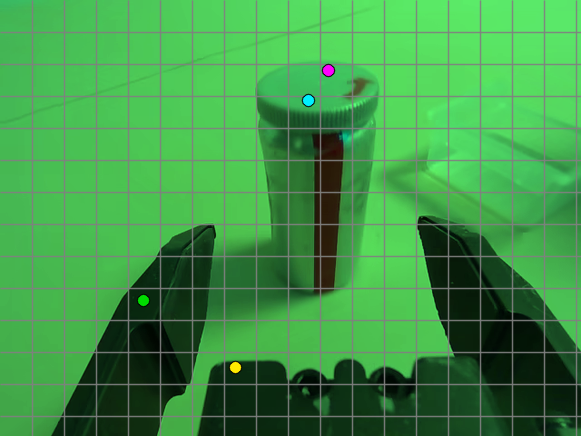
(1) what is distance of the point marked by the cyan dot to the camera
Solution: It's about 13.8 centimetres away.
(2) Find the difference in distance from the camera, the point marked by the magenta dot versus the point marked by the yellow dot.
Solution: 9.1 centimetres behind.
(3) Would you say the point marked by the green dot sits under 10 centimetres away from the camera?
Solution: yes
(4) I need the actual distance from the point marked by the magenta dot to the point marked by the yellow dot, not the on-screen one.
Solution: Just about 13.1 centimetres.
